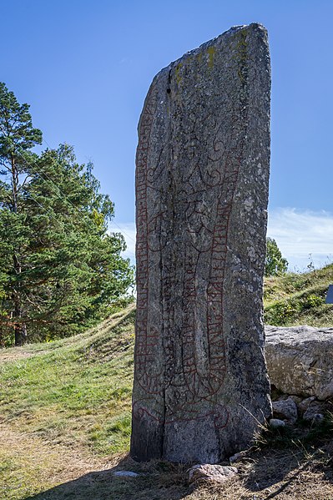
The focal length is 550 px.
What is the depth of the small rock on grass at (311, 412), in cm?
523.4
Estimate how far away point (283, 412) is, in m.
5.37
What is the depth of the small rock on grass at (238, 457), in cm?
481.2
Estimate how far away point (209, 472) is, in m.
4.46
